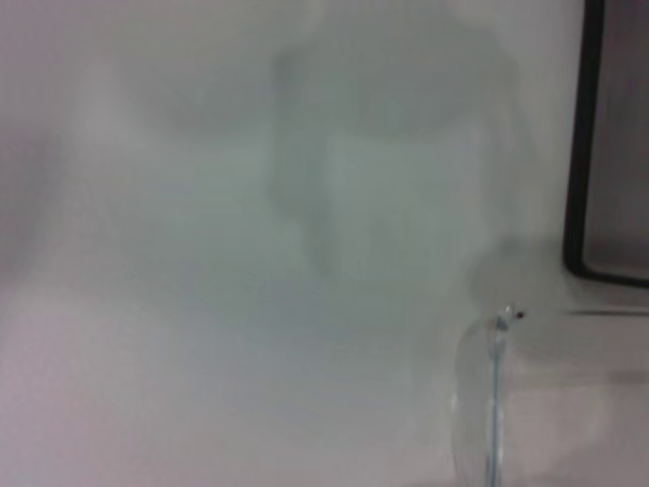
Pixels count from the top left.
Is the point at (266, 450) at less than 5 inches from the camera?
no
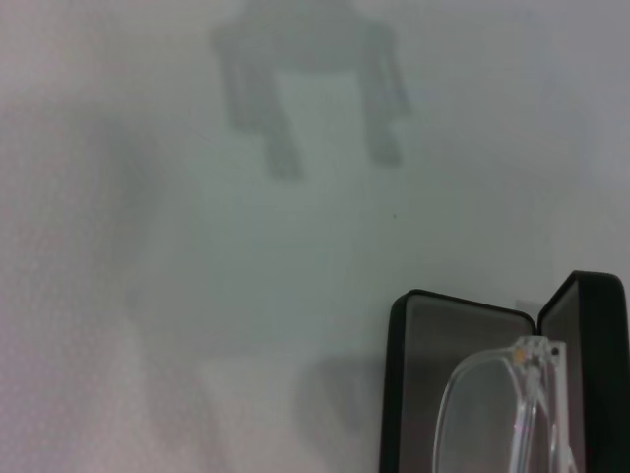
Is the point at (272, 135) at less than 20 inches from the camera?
yes
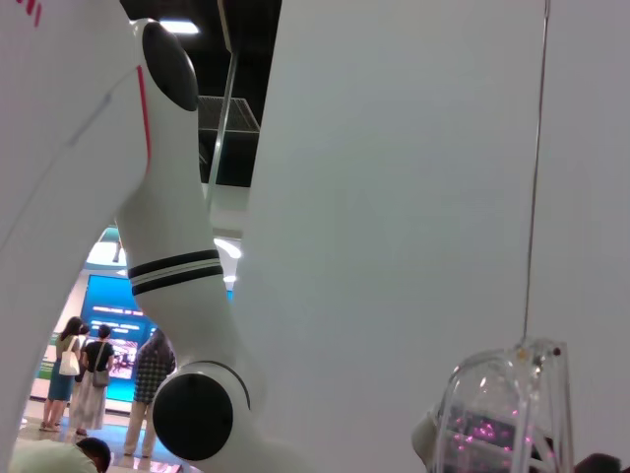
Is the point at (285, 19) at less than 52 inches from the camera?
yes
